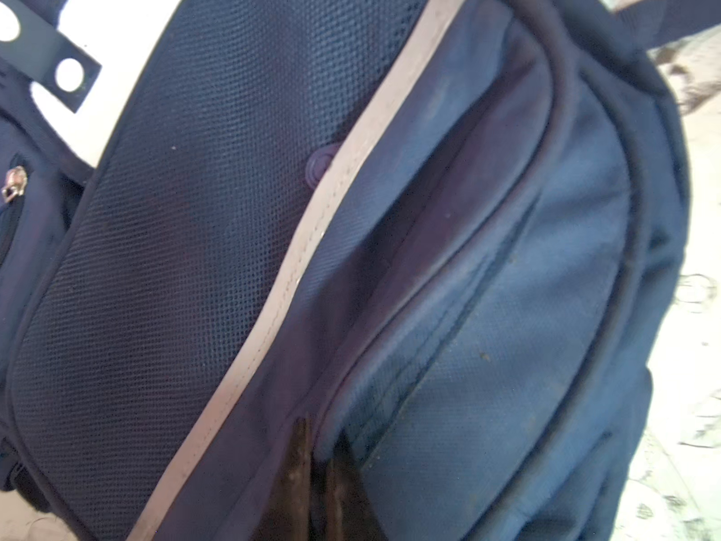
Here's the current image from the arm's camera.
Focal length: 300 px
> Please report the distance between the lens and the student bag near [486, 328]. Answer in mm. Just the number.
85
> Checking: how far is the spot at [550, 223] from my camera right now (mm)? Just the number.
81
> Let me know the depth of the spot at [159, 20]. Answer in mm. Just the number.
112
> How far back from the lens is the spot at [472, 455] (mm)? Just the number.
93
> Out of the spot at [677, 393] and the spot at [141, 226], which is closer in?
spot at [141, 226]
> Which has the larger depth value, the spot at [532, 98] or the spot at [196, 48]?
spot at [196, 48]
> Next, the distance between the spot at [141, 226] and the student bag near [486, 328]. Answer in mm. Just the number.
127
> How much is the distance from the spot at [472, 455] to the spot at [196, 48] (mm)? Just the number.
154
